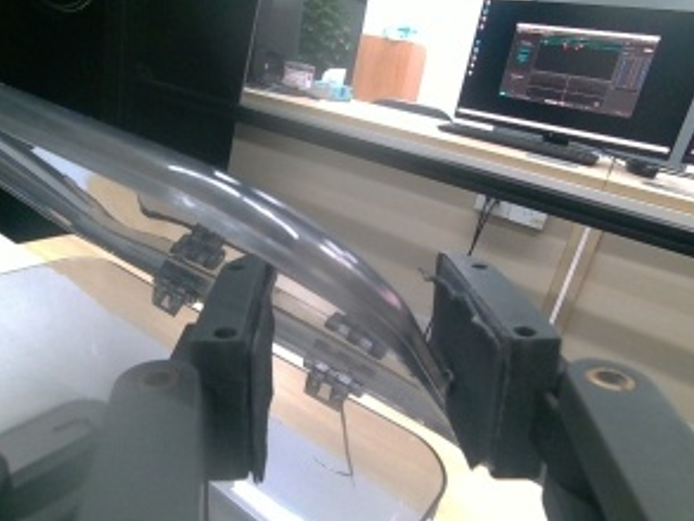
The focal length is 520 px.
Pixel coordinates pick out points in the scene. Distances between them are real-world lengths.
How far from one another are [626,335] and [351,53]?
301.7 cm

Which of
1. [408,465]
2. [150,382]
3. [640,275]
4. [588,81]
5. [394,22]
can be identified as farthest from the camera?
[394,22]

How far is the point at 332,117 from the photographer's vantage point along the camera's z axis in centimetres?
140.5

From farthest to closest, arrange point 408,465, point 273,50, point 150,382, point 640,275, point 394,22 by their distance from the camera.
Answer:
1. point 394,22
2. point 273,50
3. point 640,275
4. point 408,465
5. point 150,382

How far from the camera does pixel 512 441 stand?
79 millimetres

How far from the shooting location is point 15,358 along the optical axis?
0.270 meters

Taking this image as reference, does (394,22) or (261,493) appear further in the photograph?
(394,22)

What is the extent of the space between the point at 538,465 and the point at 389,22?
3975mm

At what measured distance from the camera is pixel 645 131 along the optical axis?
1.413 m

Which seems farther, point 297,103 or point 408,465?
point 297,103

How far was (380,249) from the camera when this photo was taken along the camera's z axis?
150.1 centimetres

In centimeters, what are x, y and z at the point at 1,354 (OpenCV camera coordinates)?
(-18.5, 5.0, 26.1)

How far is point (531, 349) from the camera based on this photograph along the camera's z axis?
0.075 m

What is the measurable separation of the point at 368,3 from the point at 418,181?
9.302ft

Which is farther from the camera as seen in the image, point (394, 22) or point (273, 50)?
point (394, 22)

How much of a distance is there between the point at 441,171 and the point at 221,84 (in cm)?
59.2

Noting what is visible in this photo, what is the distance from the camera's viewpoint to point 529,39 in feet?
4.951

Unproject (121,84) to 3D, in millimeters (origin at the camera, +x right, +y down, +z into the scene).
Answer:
(-599, -470, 1326)

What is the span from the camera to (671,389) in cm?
124.8

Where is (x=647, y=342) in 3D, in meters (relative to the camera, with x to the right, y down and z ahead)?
(0.697, 0.190, 1.245)

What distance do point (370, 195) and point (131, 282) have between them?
1.223m

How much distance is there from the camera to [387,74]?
3561 mm

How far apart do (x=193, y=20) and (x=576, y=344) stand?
1.235 meters
